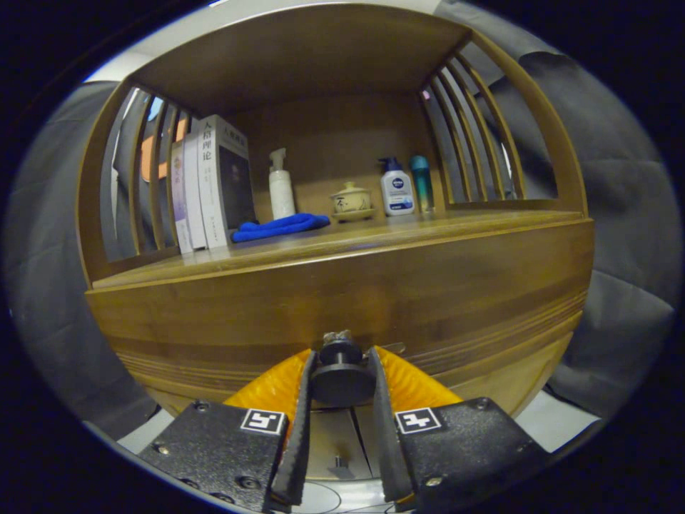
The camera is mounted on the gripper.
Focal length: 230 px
How much distance separates the camera from the spot at 252,218? Roughly is fine. Don't use digits.

Forty-four centimetres.

Distance of the spot at 262,107 from the lens? Roughly is fine. Don't use digits.

Forty-one centimetres.

What's the 3D distance the spot at 252,218 to the spot at 188,158? Roughly is fine. Don't use digits.

Twenty centimetres.

Which is the far one, the spot at 284,137 or the spot at 188,158?

The spot at 284,137.

From where the camera sits, does the spot at 382,259 lie nearer than the spot at 166,223? Return a boolean.

True

